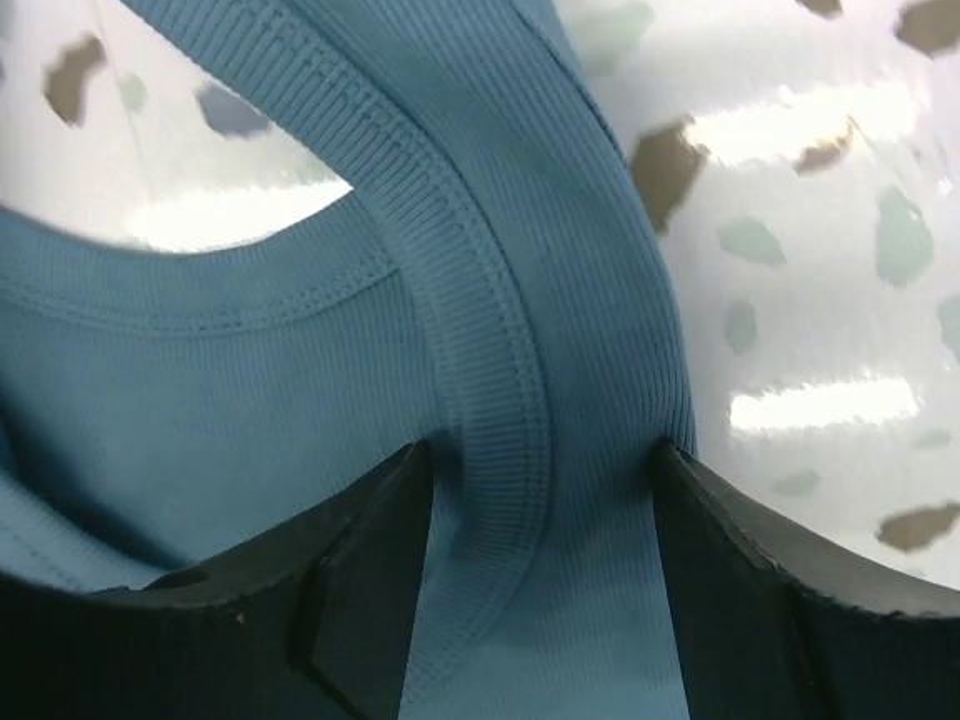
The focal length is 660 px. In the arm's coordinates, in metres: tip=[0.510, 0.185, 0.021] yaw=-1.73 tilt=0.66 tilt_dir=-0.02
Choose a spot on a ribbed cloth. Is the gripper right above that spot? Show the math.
Ribbed cloth: pixel (475, 302)
Going straight down, the gripper lands at: (540, 459)
Offset right in the image ~ -0.013 m
Offset up in the image ~ 0.036 m
Image right, in the arm's axes = (cos(yaw), sin(yaw)) = (cos(-1.73), sin(-1.73)) = (-0.159, -0.987)
Image up, in the arm's axes = (-sin(yaw), cos(yaw)) = (0.987, -0.159)
Move = offset right * image right + offset up * image up = -0.013 * (-0.159, -0.987) + 0.036 * (0.987, -0.159) = (0.038, 0.007) m
Target = tip + move = (0.510, 0.185) + (0.038, 0.007) = (0.548, 0.192) m
Length of the move = sqrt(0.038**2 + 0.007**2) = 0.039 m
Lined up (within 0.02 m)? 0.039 >= 0.02, so no
